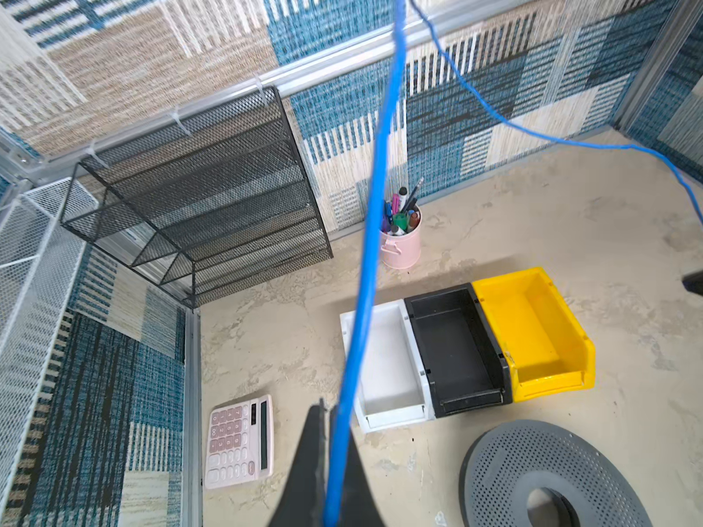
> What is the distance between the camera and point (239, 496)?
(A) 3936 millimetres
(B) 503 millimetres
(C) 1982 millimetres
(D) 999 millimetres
B
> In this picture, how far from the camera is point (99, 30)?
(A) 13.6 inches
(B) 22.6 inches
A
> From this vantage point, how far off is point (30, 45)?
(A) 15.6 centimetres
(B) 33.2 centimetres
B
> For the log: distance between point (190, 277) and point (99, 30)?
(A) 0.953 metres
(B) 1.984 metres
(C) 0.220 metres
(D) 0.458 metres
D
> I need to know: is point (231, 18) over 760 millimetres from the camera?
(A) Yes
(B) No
B
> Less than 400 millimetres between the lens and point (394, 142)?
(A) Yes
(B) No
B
